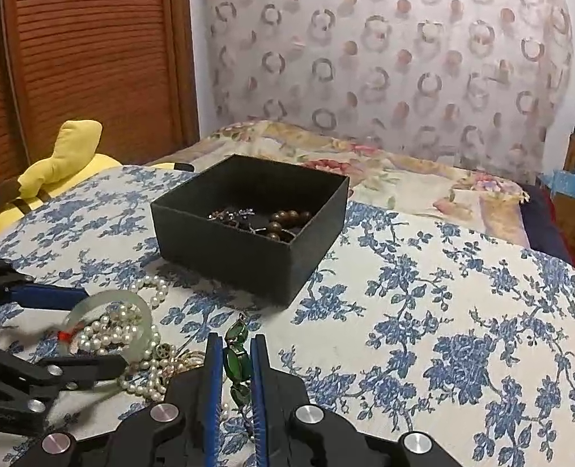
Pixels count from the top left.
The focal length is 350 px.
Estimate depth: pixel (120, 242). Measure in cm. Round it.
The camera is 32 cm from pixel (120, 242).

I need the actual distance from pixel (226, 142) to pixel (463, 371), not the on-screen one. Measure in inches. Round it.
Somewhere around 51 in.

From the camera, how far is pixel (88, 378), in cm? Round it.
Around 15 cm.

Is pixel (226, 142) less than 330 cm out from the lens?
yes

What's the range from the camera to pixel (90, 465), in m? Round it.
It's 0.06 m away.

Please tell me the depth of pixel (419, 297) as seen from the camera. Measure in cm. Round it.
That's 27 cm.

